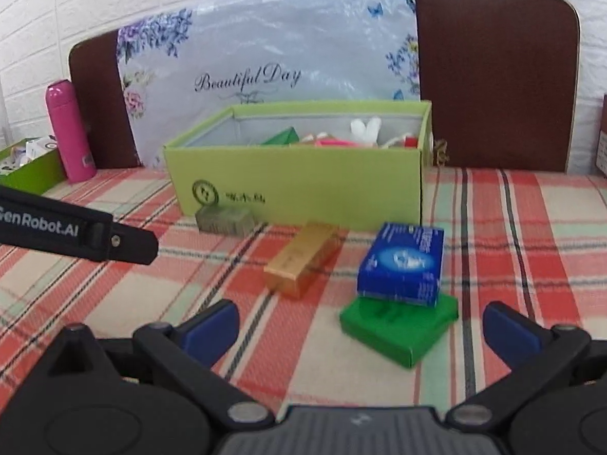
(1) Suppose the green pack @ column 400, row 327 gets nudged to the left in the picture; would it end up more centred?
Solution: yes
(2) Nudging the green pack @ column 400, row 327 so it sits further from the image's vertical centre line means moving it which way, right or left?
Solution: right
